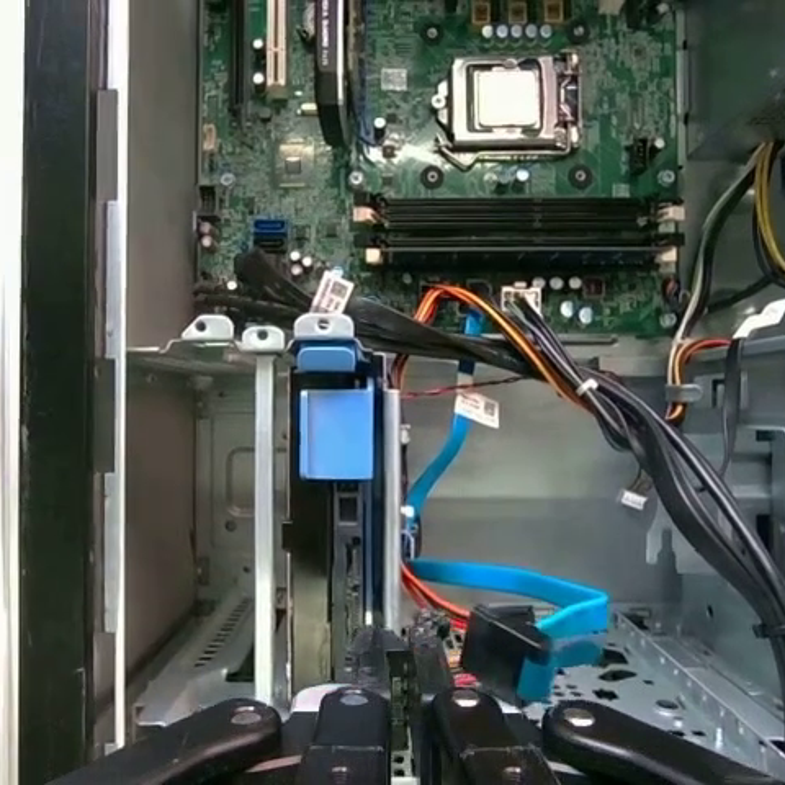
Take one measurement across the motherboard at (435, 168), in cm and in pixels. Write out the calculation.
Actual span ≈ 24.3 cm
Edges: (201, 168), (679, 168)
Span in the image = 679 − 201 = 478 px
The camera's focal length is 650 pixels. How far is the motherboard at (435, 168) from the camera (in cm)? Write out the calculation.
Distance = focal length × actual span ÷ span in the image = 650 × 24.3 ÷ 478 = 33.0 cm
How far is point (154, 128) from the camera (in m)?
0.27
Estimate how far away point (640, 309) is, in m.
0.33
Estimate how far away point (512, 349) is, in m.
0.28
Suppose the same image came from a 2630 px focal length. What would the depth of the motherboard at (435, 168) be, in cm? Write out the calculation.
Distance = focal length × actual span ÷ span in the image = 2630 × 24.3 ÷ 478 = 133.7 cm
